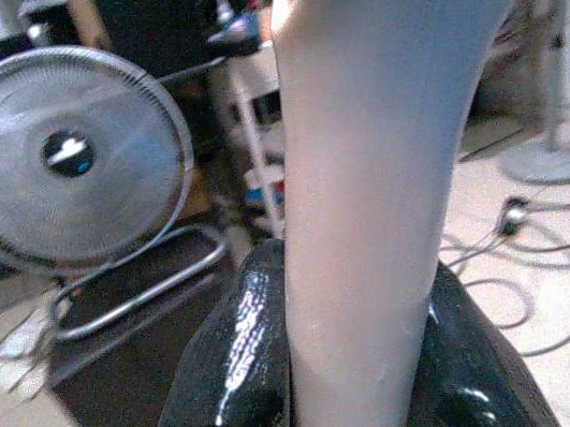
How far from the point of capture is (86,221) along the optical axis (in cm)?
81.6

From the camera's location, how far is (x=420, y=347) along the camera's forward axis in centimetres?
6.4

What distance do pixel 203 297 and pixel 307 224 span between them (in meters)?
0.862

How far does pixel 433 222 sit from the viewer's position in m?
0.055

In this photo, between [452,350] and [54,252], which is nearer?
[452,350]

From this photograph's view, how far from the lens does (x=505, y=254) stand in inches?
45.33

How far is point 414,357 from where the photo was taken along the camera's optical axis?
64mm

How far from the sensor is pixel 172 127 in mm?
875

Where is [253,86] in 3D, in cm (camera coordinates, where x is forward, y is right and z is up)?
(116.5, -8.2, 33.8)

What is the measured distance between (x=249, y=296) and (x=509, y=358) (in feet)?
0.125

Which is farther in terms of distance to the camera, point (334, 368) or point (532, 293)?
point (532, 293)

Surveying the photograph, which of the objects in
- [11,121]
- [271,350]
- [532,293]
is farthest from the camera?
[532,293]

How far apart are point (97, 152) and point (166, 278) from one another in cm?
27.8

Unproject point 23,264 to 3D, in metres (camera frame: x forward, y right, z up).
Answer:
(0.785, -0.464, -0.091)

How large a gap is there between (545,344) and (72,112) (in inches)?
41.43

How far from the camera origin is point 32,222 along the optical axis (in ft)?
2.559

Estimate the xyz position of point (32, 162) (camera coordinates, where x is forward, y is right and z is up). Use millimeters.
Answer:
(783, -445, 90)

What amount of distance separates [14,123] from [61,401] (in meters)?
0.497

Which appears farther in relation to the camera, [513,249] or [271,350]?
[513,249]

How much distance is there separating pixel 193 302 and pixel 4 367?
2.293ft

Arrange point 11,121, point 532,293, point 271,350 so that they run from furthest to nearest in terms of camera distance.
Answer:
point 532,293, point 11,121, point 271,350

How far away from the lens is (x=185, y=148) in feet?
2.886

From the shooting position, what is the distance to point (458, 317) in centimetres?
6.4
